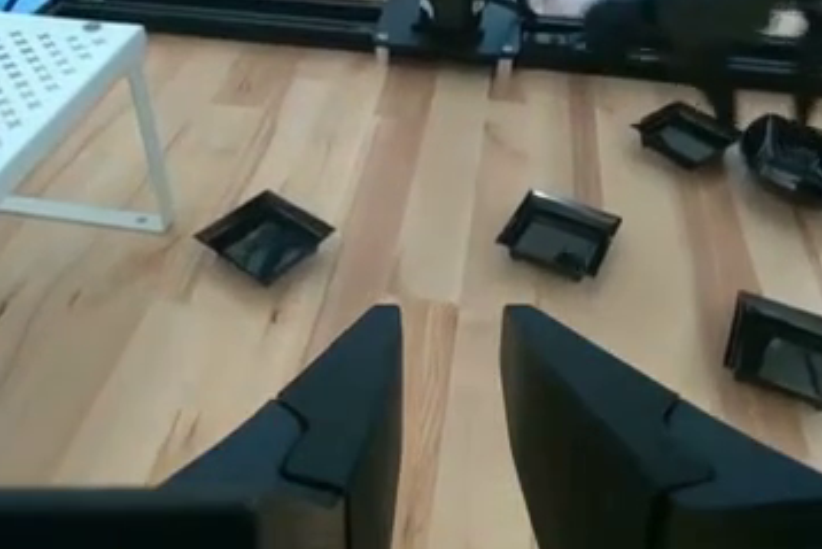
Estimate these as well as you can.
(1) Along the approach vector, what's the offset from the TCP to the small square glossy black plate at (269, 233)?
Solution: About 33 centimetres.
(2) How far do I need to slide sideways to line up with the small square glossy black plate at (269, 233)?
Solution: Left 8 centimetres.
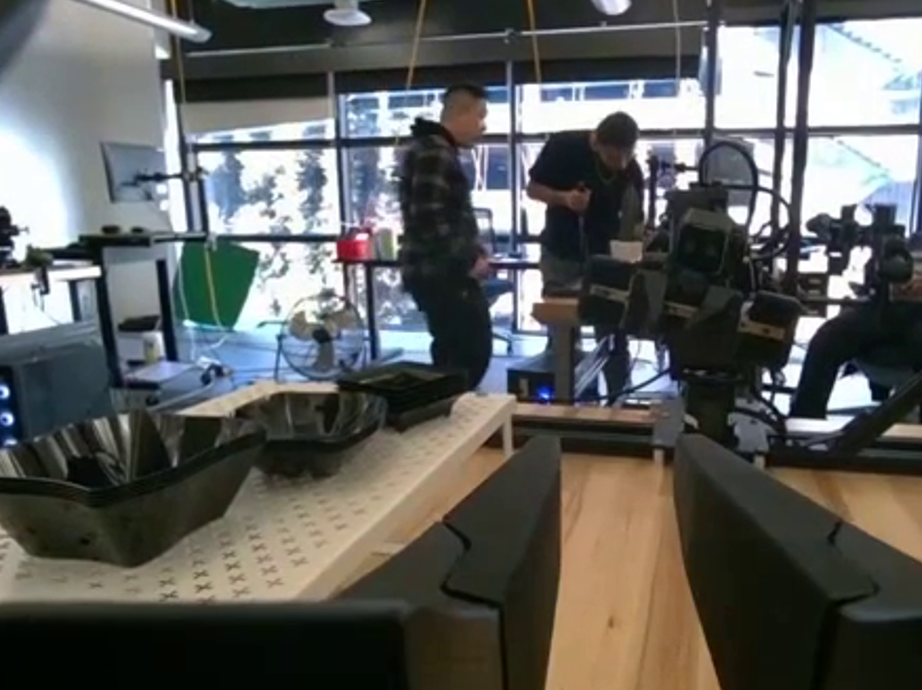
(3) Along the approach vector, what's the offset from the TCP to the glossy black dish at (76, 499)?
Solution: About 11 centimetres.
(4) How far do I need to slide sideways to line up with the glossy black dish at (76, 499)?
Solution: Left 18 centimetres.
